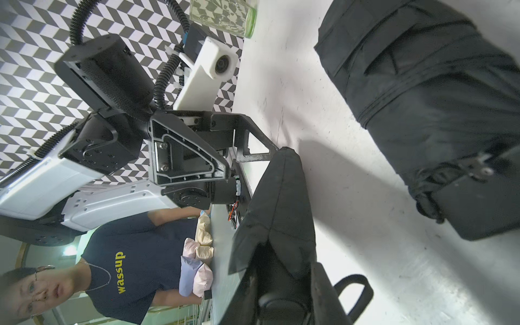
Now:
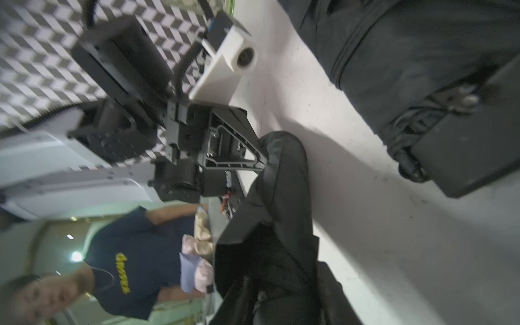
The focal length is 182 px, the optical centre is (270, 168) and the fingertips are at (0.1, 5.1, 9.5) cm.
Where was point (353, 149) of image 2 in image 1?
[376, 173]
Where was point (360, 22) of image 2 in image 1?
[393, 86]
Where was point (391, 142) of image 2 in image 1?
[414, 186]
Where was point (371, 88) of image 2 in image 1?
[399, 139]
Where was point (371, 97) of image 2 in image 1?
[397, 145]
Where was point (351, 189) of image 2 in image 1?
[368, 214]
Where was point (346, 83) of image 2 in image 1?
[373, 128]
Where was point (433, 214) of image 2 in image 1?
[446, 249]
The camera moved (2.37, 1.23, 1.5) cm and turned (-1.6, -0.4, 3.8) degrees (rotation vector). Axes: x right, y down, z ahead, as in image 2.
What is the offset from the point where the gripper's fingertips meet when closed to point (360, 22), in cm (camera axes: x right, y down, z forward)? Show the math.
In image 1: (393, 86)
Lens distortion: small
Without the rotation = (393, 86) rotated by (1.6, 0.4, -3.8) degrees = (391, 71)
Shift in y = 71 - 22 = 49 px
Pixels from centre = 71 - 168 = -97 px
Depth = (focal length * move down - pixels from centre * move ahead) / shift = (182 * 1.23 - (-97) * 1.5) / 49 = (223.86 - (-145.5)) / 49 = 369.36 / 49 = 7.5 cm
Right of the camera ≈ 3.7 cm
Down from the camera ≈ -5.7 cm
Offset = (right, down, depth) - fingertips = (3.7, -5.7, 7.5) - (0.1, 5.1, 9.5) = (3.6, -10.8, -2.0) cm
Between the fingers? no
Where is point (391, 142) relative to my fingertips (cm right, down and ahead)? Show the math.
In image 1: (414, 186)
Lens distortion: small, but non-square pixels can throw off triangulation
Depth by eye ≈ 7.7 cm
Right of the camera = (x - centre x) * depth / focal length = (391 - 270) * 7.7 / 182 = 5.1 cm
Down from the camera = (y - centre y) * depth / focal length = (142 - 168) * 7.7 / 182 = -1.1 cm
Offset = (right, down, depth) - fingertips = (5.1, -1.1, 7.7) - (0.1, 5.1, 9.5) = (5.0, -6.2, -1.8) cm
Between the fingers? no
